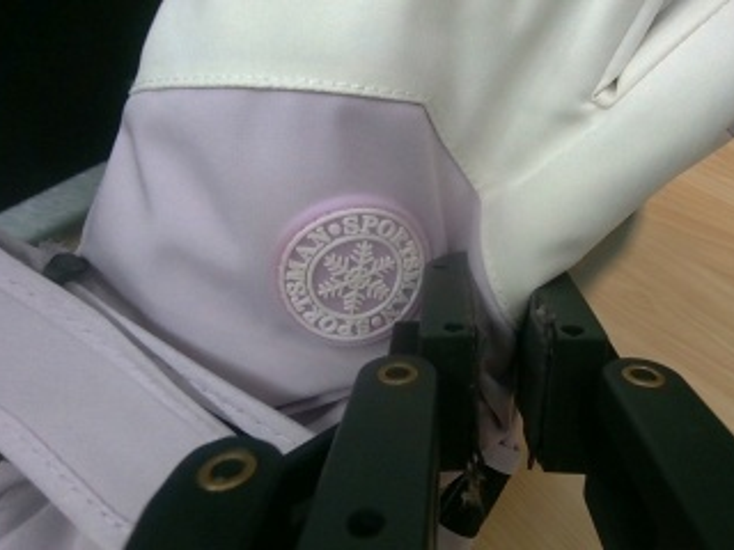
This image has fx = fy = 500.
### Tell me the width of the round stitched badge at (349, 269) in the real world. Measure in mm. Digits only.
25

